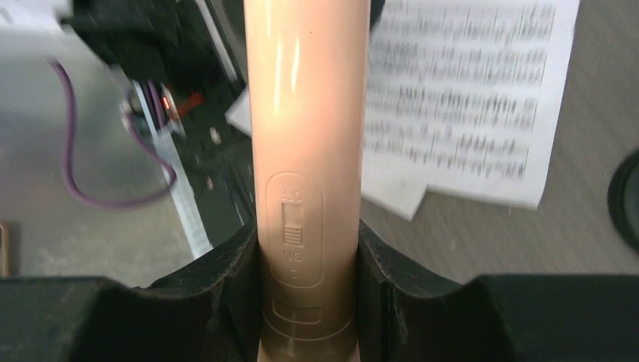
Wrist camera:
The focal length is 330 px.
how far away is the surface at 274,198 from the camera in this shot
Looks like 9.2 cm.
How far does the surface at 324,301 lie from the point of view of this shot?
Roughly 10.2 cm from the viewpoint.
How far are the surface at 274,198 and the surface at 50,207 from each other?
I get 46.8 cm.
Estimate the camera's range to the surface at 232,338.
Somewhere near 7.4 cm.
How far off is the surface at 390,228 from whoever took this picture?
Depth: 30.5 cm.
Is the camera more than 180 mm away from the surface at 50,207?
yes
